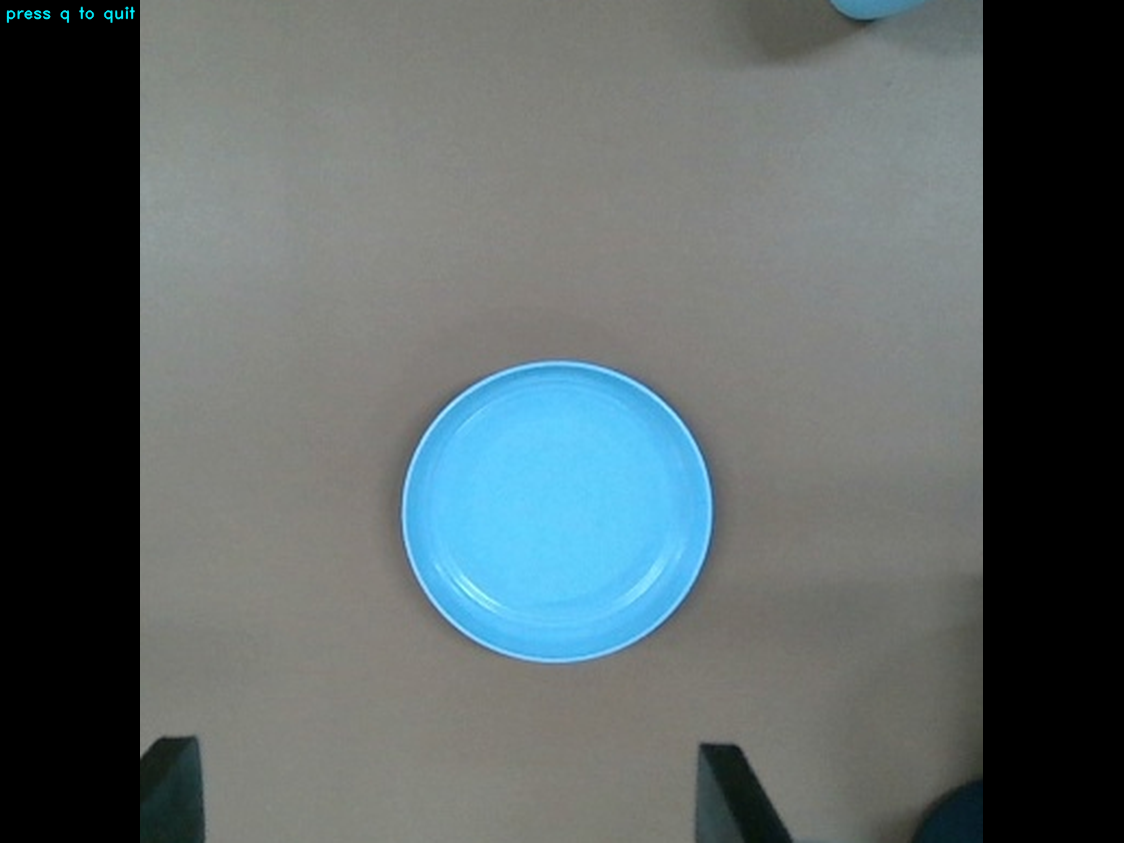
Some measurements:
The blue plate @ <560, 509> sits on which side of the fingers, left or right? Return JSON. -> {"estimate": "right"}
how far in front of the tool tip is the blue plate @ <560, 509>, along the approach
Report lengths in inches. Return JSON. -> {"estimate_in": 15.5}
